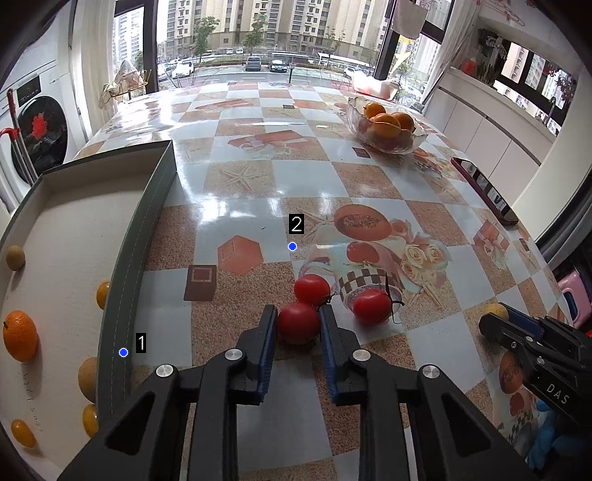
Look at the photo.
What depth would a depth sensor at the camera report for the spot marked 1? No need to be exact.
approx. 9cm
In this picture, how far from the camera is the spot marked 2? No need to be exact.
approx. 16cm
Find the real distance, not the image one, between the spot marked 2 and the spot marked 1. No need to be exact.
approx. 13cm
